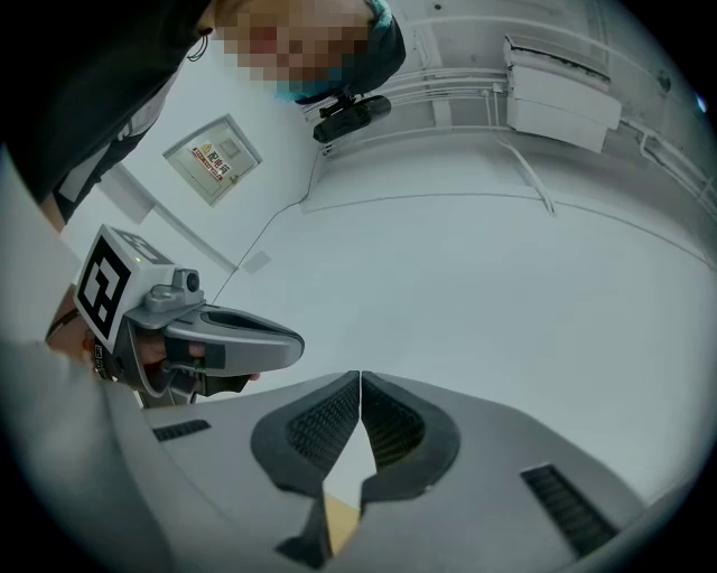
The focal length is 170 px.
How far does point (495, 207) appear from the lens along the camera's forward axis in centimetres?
68.3

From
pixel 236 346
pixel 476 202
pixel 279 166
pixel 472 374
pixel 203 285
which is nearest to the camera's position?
pixel 236 346

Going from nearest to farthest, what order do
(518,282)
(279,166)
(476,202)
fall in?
(518,282) → (476,202) → (279,166)

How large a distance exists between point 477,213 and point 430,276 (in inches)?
17.88

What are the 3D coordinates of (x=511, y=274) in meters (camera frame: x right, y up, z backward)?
(0.572, 0.041, -0.513)

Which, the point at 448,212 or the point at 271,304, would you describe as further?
the point at 271,304

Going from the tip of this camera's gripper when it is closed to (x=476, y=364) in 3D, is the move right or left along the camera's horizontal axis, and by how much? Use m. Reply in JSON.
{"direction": "right", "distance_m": 0.365}

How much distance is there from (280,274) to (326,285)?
381mm

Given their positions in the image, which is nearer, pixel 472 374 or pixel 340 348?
pixel 472 374

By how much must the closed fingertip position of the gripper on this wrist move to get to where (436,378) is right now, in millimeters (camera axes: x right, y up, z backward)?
(242, -234, -349)

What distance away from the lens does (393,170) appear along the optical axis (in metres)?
1.173

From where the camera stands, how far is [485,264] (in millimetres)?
573

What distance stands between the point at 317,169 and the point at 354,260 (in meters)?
1.385

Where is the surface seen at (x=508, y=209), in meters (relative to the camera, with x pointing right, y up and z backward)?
(0.747, 0.383, -0.649)

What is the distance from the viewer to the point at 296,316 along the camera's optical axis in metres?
0.775

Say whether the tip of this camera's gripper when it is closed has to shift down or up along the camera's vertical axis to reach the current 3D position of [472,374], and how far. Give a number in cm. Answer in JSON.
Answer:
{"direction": "down", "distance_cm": 21.6}

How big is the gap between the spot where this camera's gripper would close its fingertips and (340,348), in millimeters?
550

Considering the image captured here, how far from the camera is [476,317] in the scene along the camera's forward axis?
0.500m

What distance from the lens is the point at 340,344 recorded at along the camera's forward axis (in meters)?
0.629

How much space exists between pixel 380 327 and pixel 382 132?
6.268 feet

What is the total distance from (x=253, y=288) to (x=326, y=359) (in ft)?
2.508

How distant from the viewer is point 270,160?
1.094 metres

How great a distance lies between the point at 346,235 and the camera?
94.7cm

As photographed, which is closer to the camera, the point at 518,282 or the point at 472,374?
the point at 472,374

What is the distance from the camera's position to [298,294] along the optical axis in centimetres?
84.0

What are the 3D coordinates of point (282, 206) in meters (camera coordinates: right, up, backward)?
(-0.647, 0.667, -1.278)

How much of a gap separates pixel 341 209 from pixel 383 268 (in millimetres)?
637
